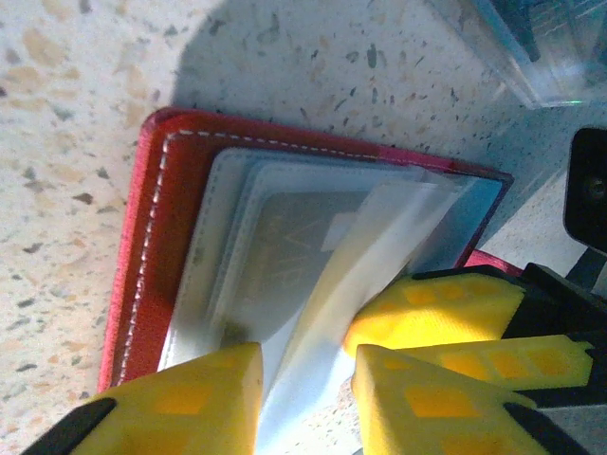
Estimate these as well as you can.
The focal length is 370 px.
Q1. Which way to the red cover seen at 180,139 from the tool tip, left or right? Reply in plain English.
A1. My answer: left.

Q2. How far is the red bifold card holder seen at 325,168 beyond where the jaws currently end, along the gripper axis? Reply in plain English.
A2. 8 mm.

Q3. I'd like to know the vertical offset, gripper frame, from my fingers' line to the red cover seen at 180,139. Reply in plain English.
A3. Nudge it 59 mm up.

